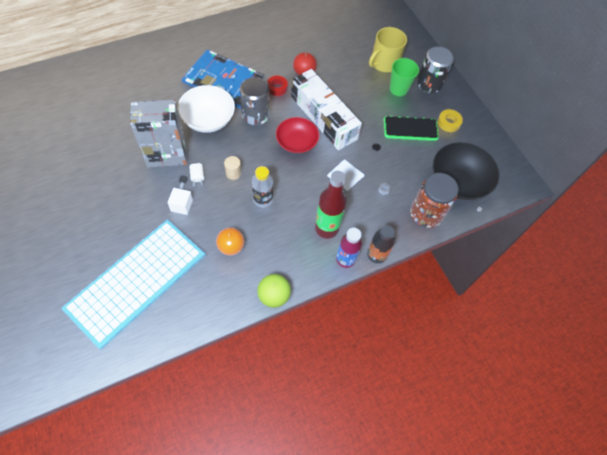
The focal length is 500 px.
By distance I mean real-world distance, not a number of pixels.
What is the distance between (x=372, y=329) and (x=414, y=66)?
3.233ft

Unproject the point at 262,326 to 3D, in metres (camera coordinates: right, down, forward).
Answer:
(-0.155, 0.373, 1.898)

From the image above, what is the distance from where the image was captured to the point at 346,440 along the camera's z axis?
68.28 inches

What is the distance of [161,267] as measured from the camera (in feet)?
3.746

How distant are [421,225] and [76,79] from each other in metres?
1.017

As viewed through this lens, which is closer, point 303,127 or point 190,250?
point 190,250

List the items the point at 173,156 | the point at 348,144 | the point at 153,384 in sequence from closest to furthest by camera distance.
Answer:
the point at 173,156, the point at 348,144, the point at 153,384

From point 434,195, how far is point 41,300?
0.904 m

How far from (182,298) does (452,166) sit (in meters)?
0.764

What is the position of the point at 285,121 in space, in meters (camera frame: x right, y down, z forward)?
(-0.047, -0.281, 1.337)

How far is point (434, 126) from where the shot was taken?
4.532ft

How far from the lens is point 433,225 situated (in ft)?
4.032

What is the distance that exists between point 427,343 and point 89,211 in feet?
4.239

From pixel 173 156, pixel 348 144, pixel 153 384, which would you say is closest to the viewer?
pixel 173 156

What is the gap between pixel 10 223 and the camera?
1.189m

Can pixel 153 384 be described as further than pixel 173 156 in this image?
Yes

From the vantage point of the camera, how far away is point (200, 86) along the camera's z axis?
4.403 ft

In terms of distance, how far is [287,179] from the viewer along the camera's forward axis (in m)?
1.287

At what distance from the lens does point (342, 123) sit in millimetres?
1290

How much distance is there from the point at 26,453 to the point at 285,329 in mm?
949

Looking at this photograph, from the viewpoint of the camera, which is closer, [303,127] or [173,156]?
[173,156]

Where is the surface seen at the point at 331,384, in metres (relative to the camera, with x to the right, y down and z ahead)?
(0.101, 0.566, 1.816)

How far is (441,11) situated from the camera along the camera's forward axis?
1.467 metres
